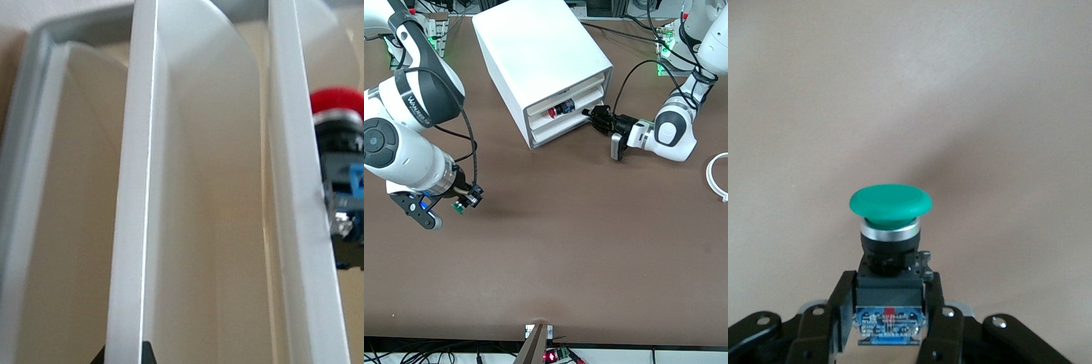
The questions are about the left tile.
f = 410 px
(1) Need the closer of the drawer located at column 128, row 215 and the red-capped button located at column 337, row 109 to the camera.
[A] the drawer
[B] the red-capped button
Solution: [A] the drawer
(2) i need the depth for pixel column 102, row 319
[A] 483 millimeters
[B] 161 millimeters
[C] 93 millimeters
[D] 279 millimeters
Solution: [D] 279 millimeters
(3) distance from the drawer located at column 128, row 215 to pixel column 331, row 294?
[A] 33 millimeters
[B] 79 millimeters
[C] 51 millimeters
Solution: [B] 79 millimeters
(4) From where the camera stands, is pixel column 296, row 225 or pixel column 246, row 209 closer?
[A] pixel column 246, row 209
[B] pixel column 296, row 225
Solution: [B] pixel column 296, row 225
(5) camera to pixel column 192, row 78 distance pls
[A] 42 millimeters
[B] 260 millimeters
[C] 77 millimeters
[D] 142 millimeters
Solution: [B] 260 millimeters
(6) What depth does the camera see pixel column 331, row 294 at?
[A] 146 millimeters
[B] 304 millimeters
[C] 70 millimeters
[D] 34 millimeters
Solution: [A] 146 millimeters
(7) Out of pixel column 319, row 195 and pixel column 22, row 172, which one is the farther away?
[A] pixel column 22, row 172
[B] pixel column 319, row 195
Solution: [A] pixel column 22, row 172
